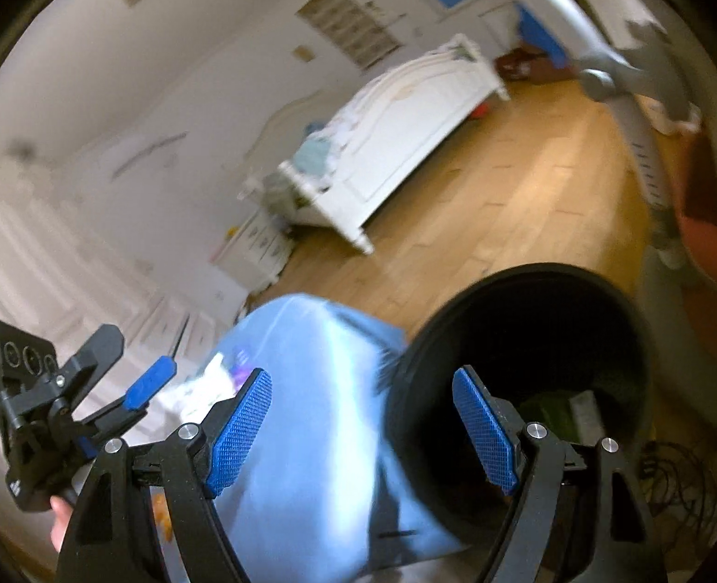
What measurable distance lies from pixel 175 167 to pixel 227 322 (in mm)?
1882

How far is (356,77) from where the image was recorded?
3.13 meters

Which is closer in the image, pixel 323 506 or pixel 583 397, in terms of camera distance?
pixel 323 506

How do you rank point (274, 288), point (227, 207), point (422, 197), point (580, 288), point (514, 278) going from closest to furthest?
1. point (580, 288)
2. point (514, 278)
3. point (422, 197)
4. point (274, 288)
5. point (227, 207)

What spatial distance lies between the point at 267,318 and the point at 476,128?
6.948 ft

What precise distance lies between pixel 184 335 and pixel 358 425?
5.122 feet

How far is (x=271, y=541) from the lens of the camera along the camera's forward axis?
5.36 inches

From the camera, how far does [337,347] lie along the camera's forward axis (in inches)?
9.04

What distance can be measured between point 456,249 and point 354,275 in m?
0.65

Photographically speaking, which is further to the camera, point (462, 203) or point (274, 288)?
point (274, 288)

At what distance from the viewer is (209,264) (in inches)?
102.57

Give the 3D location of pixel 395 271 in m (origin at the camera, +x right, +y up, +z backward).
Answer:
(0.176, 0.096, -1.337)

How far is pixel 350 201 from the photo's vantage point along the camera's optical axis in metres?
1.52

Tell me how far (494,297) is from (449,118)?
6.172ft

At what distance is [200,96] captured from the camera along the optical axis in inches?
99.08

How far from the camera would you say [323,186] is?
4.662 feet

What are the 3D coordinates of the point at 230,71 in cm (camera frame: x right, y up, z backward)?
(-161.4, 282.2, -255.7)

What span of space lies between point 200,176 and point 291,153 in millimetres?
1122

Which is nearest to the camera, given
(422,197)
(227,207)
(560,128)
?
(560,128)

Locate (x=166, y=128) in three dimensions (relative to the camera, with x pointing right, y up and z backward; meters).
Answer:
(-2.291, 1.989, -2.442)

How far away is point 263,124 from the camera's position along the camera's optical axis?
9.645 feet

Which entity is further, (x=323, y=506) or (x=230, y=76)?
(x=230, y=76)

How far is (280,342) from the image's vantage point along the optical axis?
314 millimetres
